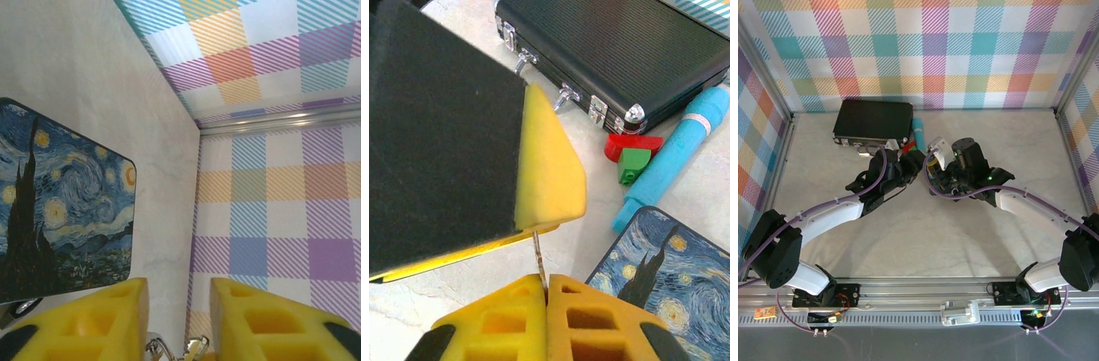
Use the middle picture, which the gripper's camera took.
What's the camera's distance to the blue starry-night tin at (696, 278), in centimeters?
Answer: around 22.0 centimeters
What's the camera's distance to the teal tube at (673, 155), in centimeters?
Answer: around 33.2 centimeters
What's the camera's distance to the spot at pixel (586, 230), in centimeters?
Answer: around 32.0 centimeters
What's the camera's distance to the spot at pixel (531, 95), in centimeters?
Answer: around 6.9 centimeters
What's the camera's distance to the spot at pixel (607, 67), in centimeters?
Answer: around 35.8 centimeters
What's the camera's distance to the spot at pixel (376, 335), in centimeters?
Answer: around 26.2 centimeters
